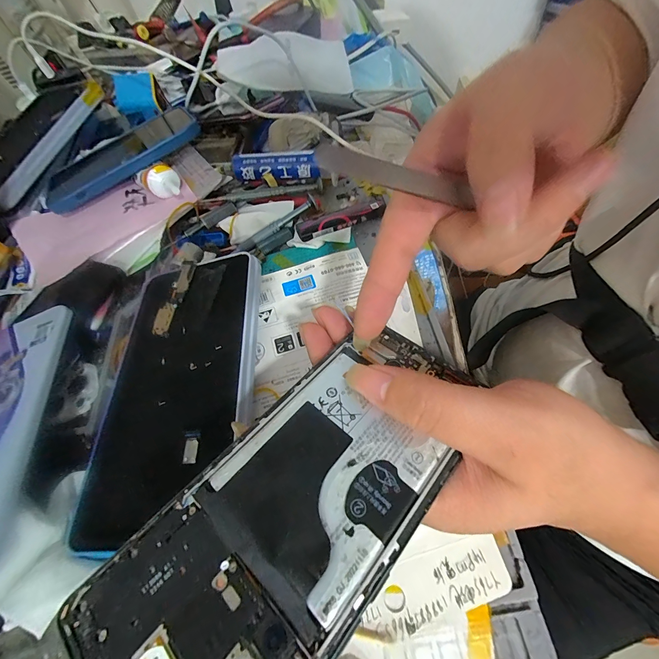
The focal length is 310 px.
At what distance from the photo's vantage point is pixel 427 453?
0.411 feet

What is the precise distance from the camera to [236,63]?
15.69 inches

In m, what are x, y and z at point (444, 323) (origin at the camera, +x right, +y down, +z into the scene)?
(0.084, -0.004, 0.230)

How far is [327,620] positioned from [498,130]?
178mm

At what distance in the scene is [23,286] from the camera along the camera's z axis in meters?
0.290

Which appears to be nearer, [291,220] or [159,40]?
[291,220]

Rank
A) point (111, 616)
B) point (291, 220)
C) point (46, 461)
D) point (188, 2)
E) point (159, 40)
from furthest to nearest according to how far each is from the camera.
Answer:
point (188, 2) → point (159, 40) → point (291, 220) → point (46, 461) → point (111, 616)

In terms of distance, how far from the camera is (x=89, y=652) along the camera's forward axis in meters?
0.095

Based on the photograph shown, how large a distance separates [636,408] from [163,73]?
64.6 cm

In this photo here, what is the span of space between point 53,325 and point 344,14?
0.611 meters

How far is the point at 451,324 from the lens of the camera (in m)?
0.229

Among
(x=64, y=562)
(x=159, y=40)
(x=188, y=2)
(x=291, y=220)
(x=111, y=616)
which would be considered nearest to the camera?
(x=111, y=616)

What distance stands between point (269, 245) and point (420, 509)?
0.781 feet

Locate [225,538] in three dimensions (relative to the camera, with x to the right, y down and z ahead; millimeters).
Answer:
(-37, 74, 111)

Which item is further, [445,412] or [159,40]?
[159,40]

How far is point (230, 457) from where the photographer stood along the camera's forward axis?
13.0cm

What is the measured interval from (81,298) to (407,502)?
305 millimetres

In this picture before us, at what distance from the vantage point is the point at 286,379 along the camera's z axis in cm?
21.0

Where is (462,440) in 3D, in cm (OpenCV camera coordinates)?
(4.8, 4.0, 11.4)

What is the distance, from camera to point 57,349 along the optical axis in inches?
8.66

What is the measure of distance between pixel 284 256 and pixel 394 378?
18.5 centimetres

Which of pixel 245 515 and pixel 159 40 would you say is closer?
pixel 245 515

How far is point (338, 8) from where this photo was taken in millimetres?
508
